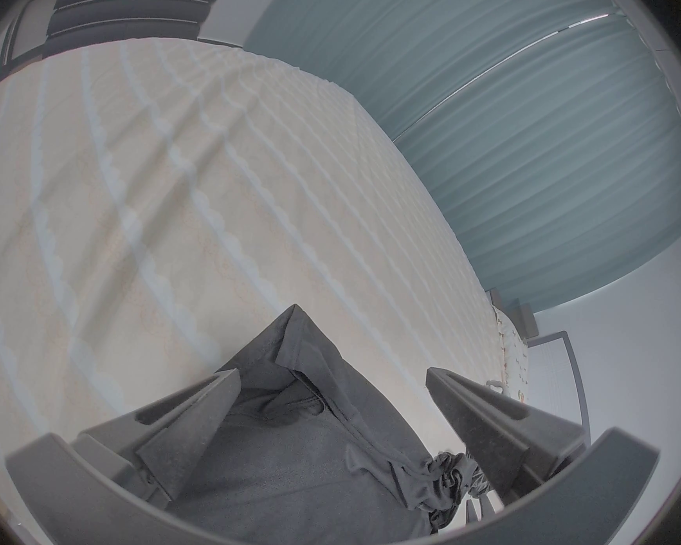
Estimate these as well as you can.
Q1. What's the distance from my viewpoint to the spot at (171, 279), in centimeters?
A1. About 13.0cm.

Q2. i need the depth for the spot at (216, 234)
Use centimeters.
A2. About 17.1cm.

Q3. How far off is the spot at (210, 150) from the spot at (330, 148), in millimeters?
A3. About 279mm.

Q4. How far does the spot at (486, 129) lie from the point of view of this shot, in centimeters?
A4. About 89.9cm.

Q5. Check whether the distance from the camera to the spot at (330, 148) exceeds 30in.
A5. No.

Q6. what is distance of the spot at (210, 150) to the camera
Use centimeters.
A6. About 19.1cm.

